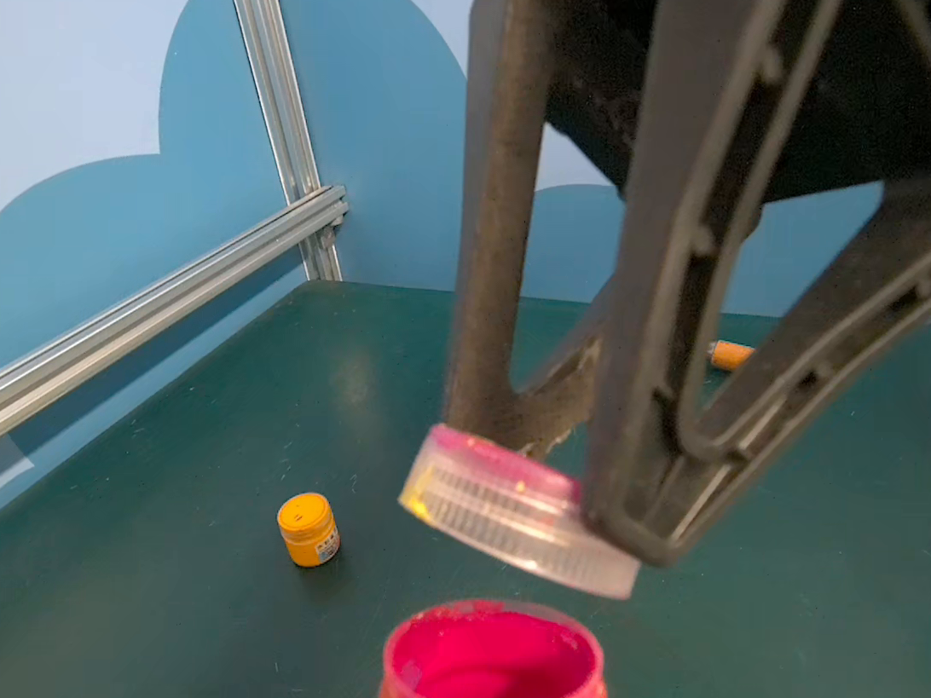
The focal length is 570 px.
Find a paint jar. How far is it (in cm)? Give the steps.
Location: (307, 513)
Edges: (297, 495), (320, 563)
Size in the image = sqrt((320 - 297)^2 + (563 - 495)^2) = 72 px
Physical size: about 4.3 cm
Distance = focal length * physical size / size in the image = 570 * 4.3 / 72 = 34.0 cm
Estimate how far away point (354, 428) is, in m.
0.475
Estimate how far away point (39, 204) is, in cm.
45.3
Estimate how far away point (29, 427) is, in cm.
45.7
